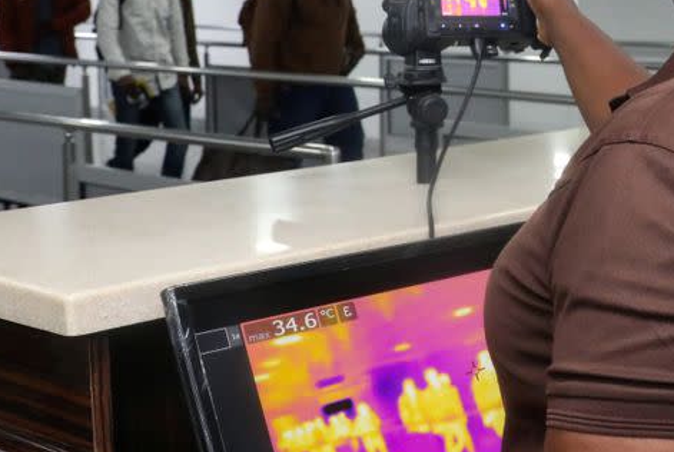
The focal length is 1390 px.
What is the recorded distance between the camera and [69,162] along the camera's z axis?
4698 mm

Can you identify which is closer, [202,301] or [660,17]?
[202,301]

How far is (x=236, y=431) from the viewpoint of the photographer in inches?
53.8

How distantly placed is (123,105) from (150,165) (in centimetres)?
244

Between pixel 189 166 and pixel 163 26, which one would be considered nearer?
pixel 163 26

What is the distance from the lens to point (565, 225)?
908 mm

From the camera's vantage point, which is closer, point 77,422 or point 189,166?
point 77,422

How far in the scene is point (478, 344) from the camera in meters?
1.65

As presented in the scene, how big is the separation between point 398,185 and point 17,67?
6508mm

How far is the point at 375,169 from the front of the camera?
2.19 metres

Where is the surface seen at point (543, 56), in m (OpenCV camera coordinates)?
(0.31, -0.25, 2.09)

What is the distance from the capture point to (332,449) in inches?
57.9

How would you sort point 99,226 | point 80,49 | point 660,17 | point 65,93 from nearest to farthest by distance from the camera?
point 99,226 → point 65,93 → point 660,17 → point 80,49

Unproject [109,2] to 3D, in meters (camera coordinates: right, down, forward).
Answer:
(-1.17, -1.15, 7.13)

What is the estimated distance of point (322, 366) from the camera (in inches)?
57.8

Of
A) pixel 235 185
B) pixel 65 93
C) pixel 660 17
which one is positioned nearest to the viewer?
pixel 235 185

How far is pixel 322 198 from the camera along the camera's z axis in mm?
1878

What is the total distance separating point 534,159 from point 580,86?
0.75 meters

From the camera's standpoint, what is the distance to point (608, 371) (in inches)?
33.4

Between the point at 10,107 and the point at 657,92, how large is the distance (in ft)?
17.7

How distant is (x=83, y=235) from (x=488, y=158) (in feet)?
2.89

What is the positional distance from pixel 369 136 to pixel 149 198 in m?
9.81

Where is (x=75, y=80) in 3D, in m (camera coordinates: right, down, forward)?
(-2.70, -1.50, 14.30)
